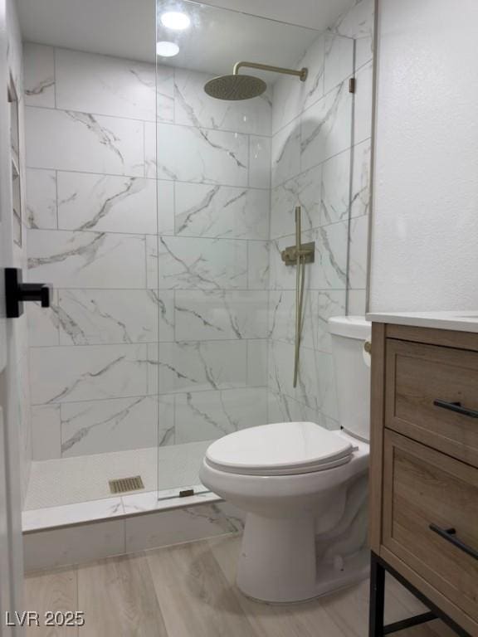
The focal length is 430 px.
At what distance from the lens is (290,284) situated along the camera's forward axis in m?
2.11

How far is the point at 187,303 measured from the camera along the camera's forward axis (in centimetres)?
197

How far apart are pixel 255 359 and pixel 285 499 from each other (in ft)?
2.95

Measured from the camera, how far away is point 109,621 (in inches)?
51.8

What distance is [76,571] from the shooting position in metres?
1.55

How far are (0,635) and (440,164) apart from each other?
5.21 feet

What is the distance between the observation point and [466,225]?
1336 mm

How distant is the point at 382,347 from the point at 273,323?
3.57 ft

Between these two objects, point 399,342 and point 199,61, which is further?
point 199,61

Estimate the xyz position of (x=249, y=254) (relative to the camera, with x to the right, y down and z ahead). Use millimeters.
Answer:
(49, -303, 2045)

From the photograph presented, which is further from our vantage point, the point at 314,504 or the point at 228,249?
the point at 228,249

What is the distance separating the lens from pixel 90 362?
247 cm

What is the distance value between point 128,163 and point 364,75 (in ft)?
4.42

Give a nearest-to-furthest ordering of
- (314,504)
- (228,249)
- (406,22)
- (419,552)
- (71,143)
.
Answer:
1. (419,552)
2. (314,504)
3. (406,22)
4. (228,249)
5. (71,143)

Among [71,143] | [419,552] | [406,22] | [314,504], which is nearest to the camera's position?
[419,552]

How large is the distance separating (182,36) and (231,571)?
82.8 inches

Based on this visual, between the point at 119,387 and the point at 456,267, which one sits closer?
the point at 456,267

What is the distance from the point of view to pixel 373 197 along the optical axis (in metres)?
1.76

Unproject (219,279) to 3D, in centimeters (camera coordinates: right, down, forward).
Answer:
(-9, -18, 200)

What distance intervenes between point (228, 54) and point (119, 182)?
3.14ft

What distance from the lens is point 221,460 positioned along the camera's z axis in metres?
1.32

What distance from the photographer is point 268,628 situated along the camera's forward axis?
1.29 m

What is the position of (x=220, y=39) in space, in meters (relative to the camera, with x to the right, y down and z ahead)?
(-0.08, -1.19, 1.85)
